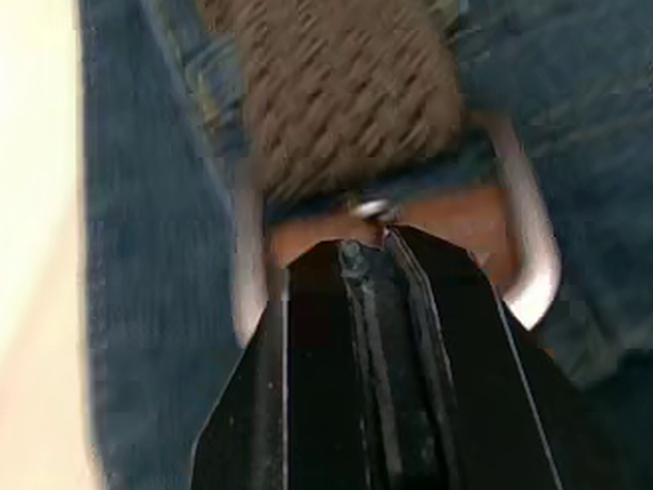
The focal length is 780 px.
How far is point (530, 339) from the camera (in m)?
0.069
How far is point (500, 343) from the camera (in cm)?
6.8
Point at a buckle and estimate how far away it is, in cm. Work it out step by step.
Pixel: (500, 224)
Endpoints: (236, 237), (548, 218)
Span in pixels = √((548 − 236)² + (237 − 218)²) = 313 px
Actual span ≈ 4.2 cm
Distance = focal length × actual span / span in pixels = 780 × 4.2 / 313 = 10.5 cm
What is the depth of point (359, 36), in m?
0.120
